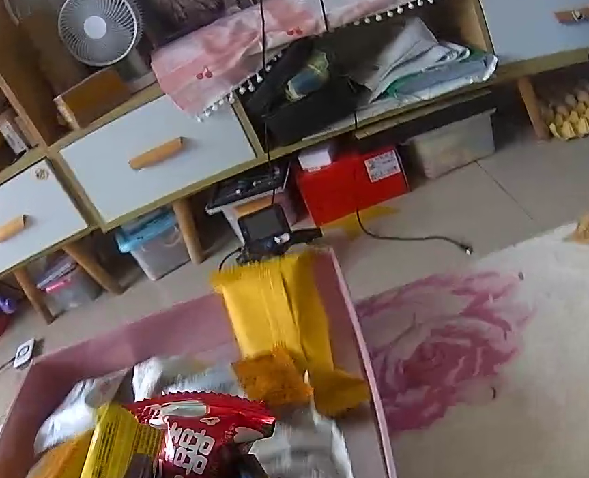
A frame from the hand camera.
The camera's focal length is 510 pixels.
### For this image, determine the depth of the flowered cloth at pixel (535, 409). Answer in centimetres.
23.0 cm

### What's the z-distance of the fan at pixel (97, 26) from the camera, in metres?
0.972 m

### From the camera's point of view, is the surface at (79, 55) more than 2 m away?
nope

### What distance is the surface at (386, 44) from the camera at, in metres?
1.030 m

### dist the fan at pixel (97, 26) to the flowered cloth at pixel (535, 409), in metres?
1.062 m

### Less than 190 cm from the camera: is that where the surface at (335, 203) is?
yep

